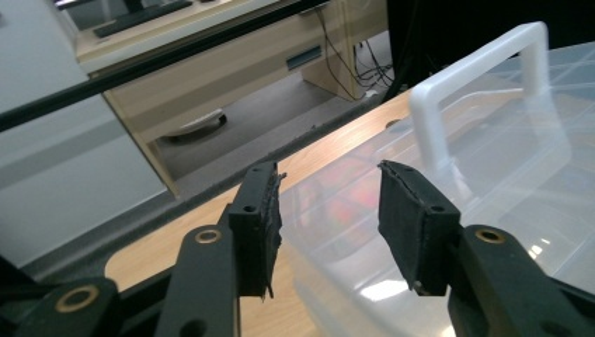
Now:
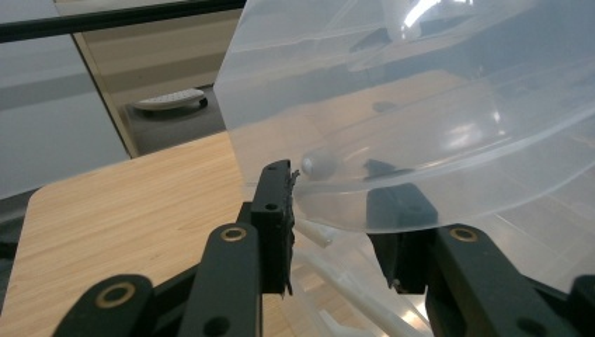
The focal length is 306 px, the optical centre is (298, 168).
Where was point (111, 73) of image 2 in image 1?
[138, 113]
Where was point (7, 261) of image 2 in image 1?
hidden
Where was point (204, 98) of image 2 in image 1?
[222, 115]
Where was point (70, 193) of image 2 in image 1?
[136, 259]
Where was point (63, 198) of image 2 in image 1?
[131, 265]
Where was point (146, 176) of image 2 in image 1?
hidden
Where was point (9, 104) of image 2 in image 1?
[57, 160]
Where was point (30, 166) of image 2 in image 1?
[83, 210]
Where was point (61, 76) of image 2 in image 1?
[94, 127]
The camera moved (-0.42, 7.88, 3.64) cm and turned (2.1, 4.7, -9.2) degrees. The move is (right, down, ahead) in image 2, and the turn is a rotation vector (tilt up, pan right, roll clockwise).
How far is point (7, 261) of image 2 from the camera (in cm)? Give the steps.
Same point in image 1: hidden, so can't triangulate
Estimated depth ≈ 103.2 cm
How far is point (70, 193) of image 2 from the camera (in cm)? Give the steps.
Same point in image 1: (136, 259)
Lens distortion: small
Corrected for the turn = (136, 259) rotated by (-2.1, -4.7, 9.2) degrees = (86, 245)
Shift in y = 245 - 193 = 52 px
Pixels from centre = 245 - 168 = 77 px
Depth = (focal length × move down - pixels from centre × move ahead) / shift = (306 × 7.88 - 77 × 3.64) / 52 = (2411.28 - 280.28) / 52 = 2131 / 52 = 41.0 cm
